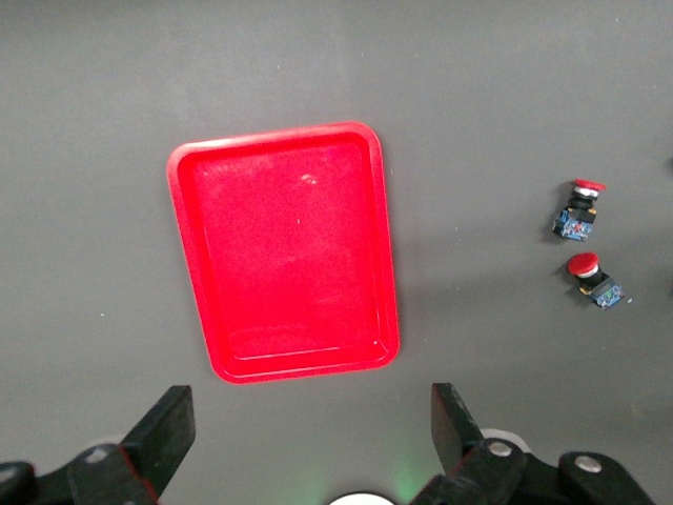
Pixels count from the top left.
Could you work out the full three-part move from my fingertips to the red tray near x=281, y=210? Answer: 6.8 cm left, then 9.0 cm up, then 38.6 cm forward
